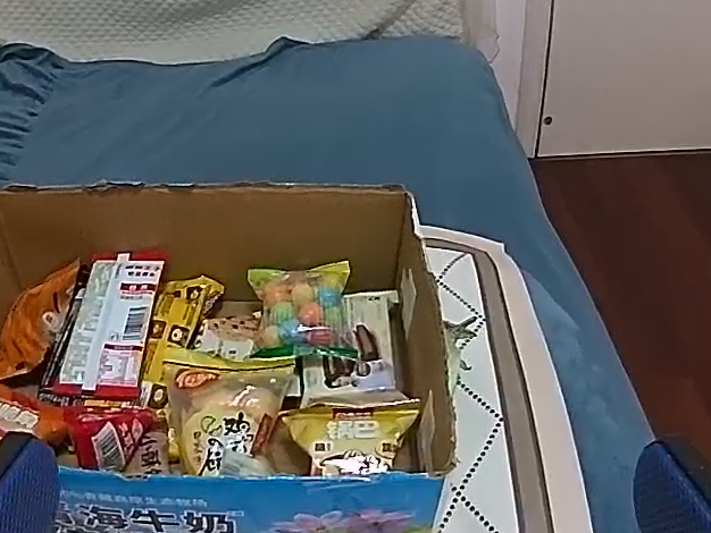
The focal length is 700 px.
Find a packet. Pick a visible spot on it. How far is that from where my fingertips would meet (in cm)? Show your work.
Where the fingertips would meet: pixel (349, 428), depth ≈ 12.9 cm
Packet: pixel (219, 402), depth ≈ 42.1 cm
Forward = object depth - fingertip depth = 42.1 - 12.9 = 29.2 cm
Right of the fingertips ≈ -7.7 cm
Down from the fingertips ≈ 6.7 cm
Total distance = sqrt(forward^2 + right^2 + down^2) = sqrt(29.2^2 + (-7.7)^2 + 6.7^2) = 30.9 cm
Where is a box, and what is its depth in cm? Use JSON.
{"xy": [10, 238], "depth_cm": 51.3}
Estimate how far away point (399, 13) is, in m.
1.638
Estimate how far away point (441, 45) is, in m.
1.630
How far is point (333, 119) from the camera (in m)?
1.395
